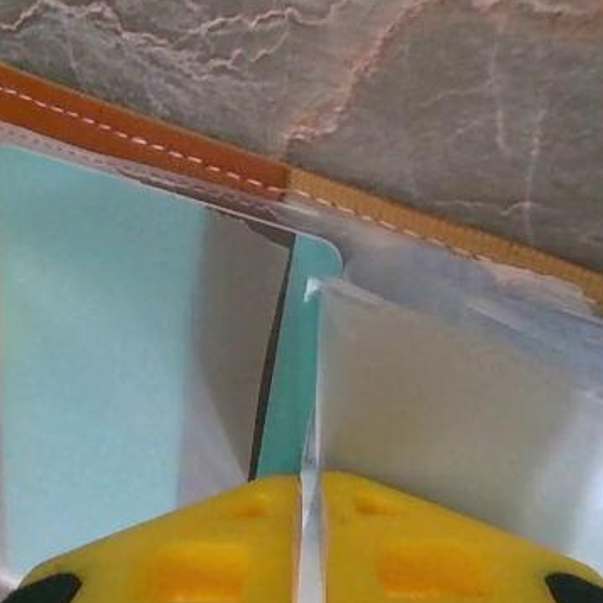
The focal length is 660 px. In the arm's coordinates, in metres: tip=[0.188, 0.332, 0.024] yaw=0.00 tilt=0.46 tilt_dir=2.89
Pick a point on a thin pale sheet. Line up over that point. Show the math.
Thin pale sheet: at (421, 397)
Going straight down, the gripper lands at: (336, 470)
Error right in the picture ≈ 0.015 m
Error up in the picture ≈ 0.022 m
Picture right, in the arm's axes = (cos(yaw), sin(yaw)) = (cos(0.00), sin(0.00)) = (1.000, 0.000)
Picture up, in the arm's axes = (-sin(yaw), cos(yaw)) = (0.000, 1.000)
Move = error right × picture right + error up × picture up = 0.015 × (1.000, 0.000) + 0.022 × (0.000, 1.000) = (0.015, 0.022) m
New position = tip + move = (0.188, 0.332) + (0.015, 0.022) = (0.203, 0.354) m
Distance to move = √(0.015² + 0.022²) = 0.027 m
Lined up before the move (within 0.02 m)? 0.027 ≥ 0.02, so no
